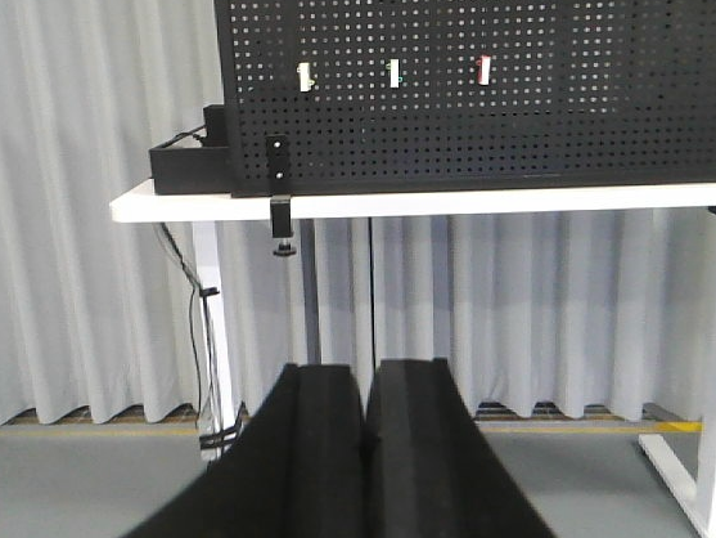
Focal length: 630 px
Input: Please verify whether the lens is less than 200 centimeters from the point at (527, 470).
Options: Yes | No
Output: Yes
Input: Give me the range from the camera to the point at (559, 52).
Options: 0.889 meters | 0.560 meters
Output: 0.889 meters
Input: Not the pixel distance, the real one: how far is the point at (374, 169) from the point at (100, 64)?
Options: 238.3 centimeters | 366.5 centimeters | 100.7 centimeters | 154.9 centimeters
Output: 100.7 centimeters
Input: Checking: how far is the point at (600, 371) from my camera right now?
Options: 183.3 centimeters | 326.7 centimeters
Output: 183.3 centimeters
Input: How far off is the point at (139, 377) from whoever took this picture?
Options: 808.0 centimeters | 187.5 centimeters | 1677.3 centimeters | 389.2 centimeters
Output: 187.5 centimeters
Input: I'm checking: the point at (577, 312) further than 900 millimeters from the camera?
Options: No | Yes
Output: Yes
